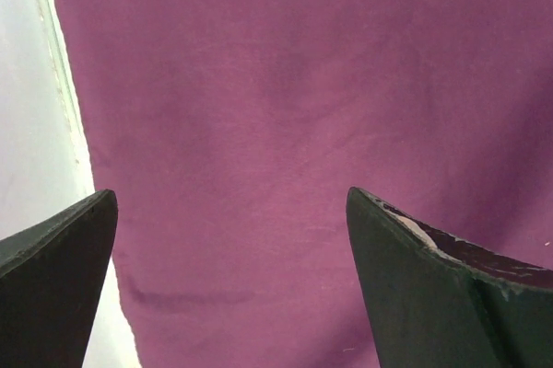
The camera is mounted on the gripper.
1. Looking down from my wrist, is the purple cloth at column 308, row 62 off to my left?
nope
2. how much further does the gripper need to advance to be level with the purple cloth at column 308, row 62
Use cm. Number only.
13.5
